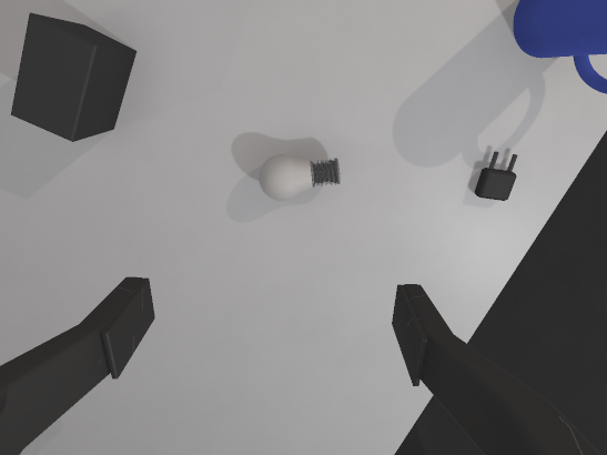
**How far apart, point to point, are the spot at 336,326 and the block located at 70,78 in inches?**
Looks like 14 inches.

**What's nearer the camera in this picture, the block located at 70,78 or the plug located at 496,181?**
The block is nearer the lens.

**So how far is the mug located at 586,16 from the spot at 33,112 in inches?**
15 inches or so.

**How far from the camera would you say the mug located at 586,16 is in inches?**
Depth: 9 inches.

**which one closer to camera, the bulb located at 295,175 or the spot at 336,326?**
Looks like the bulb located at 295,175.

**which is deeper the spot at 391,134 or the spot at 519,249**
Farther: the spot at 519,249

